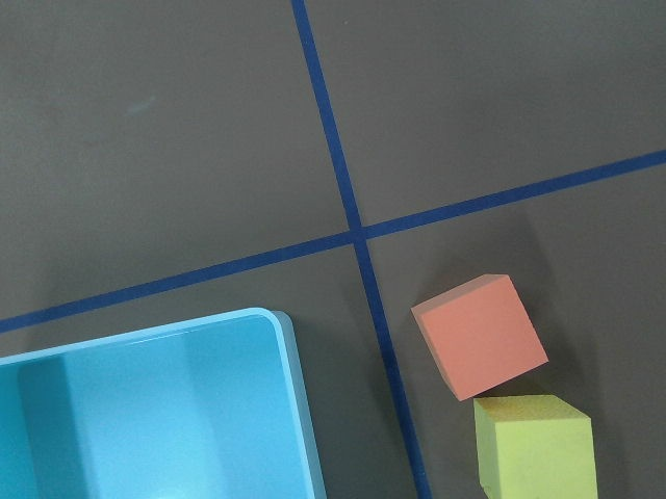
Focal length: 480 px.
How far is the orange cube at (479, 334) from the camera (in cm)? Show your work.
Real span ≈ 6.5 cm
Endpoints: (433, 356), (527, 313)
Span in pixels = √((527 − 433)² + (356 − 313)²) = 103 px
Distance from the camera = focal length × real span / span in pixels = 480 × 6.5 / 103 = 30.3 cm
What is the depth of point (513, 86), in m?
0.368
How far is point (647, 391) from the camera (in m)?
0.356
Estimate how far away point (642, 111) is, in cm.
36.3
